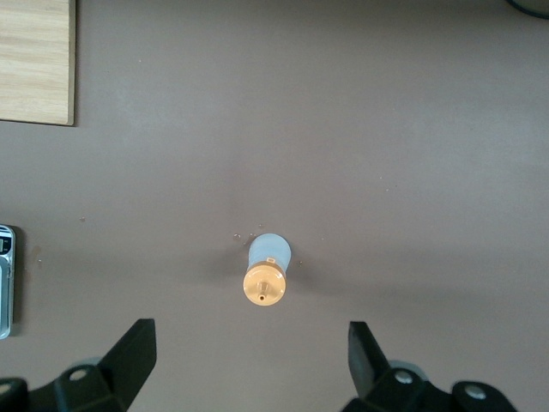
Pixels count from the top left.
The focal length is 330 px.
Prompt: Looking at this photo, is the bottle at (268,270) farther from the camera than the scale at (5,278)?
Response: No

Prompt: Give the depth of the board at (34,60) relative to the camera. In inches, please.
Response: 20.7in

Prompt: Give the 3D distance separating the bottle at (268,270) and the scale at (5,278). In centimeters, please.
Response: 47.6cm

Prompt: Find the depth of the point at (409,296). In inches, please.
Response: 22.6in

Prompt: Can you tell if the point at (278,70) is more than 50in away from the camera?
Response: No

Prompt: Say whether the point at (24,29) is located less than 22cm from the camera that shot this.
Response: No

